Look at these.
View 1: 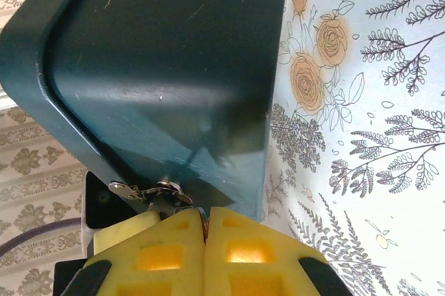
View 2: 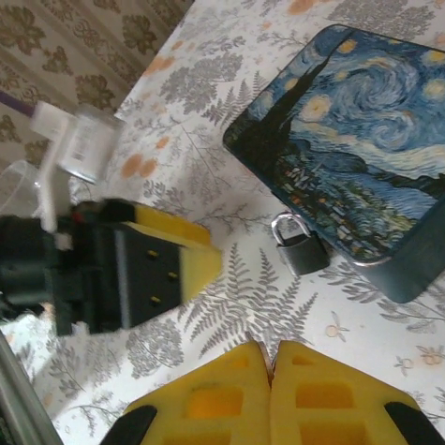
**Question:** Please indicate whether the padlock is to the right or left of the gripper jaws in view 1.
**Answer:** Left.

